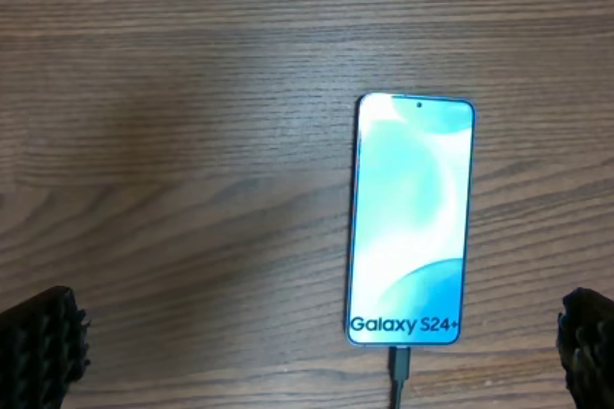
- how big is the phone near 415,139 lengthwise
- 15.6 centimetres.
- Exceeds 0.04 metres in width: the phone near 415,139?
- Yes.
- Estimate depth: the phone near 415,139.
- 29.4 centimetres.
